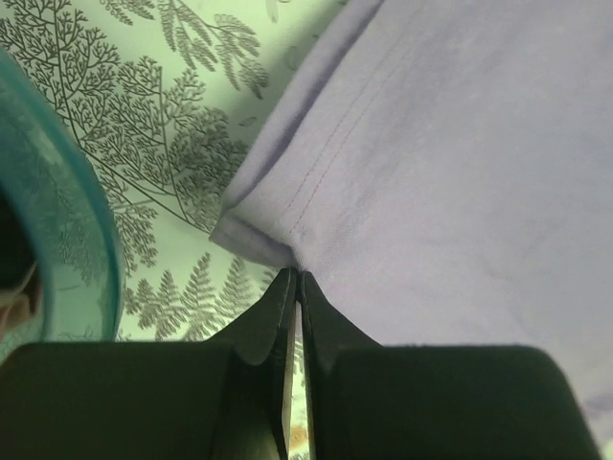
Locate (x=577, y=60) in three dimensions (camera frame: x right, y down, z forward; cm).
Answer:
(14.6, -9.1, 19.5)

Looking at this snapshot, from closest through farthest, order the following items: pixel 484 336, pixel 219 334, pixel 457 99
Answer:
1. pixel 219 334
2. pixel 457 99
3. pixel 484 336

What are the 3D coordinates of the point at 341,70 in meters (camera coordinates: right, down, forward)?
(0.018, -0.069, 0.159)

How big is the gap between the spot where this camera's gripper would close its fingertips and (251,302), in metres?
0.066

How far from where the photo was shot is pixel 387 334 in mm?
249

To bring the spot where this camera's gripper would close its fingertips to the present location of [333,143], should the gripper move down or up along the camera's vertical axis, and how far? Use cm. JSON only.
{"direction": "up", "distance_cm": 6.0}

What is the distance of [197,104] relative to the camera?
15.2 centimetres

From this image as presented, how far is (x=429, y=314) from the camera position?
25.2cm

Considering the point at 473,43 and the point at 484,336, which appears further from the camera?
the point at 484,336

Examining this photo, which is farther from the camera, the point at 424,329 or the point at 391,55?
the point at 424,329

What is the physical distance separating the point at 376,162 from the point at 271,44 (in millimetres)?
75

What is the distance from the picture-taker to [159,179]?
0.161m

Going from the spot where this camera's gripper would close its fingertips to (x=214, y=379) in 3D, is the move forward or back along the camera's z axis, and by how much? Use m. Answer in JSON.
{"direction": "back", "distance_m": 0.116}

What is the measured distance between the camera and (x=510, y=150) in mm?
212

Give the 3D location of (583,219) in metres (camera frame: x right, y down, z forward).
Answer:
(0.195, -0.009, 0.254)

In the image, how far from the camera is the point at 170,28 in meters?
0.137

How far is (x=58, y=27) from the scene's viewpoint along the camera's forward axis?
0.417 ft

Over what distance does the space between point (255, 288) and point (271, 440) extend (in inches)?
5.26

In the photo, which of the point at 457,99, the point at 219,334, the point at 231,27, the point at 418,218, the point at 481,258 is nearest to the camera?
the point at 219,334

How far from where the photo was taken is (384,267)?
0.221 m

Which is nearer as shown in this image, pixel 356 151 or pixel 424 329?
pixel 356 151

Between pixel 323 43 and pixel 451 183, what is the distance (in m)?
0.108

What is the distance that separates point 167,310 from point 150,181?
0.229 feet

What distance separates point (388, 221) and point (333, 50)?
9.4 centimetres

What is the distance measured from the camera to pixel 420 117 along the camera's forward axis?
185mm

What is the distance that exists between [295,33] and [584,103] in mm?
172

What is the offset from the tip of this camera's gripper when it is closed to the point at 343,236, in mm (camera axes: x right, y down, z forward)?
(25, -17, 52)
